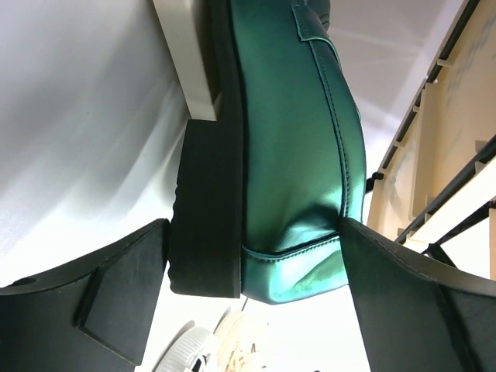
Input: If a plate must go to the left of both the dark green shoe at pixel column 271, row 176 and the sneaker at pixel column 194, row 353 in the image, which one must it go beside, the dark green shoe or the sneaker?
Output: the sneaker
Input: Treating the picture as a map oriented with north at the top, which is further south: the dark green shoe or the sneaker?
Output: the sneaker
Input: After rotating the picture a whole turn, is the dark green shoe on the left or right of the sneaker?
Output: right
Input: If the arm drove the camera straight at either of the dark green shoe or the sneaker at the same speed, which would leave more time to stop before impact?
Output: the sneaker
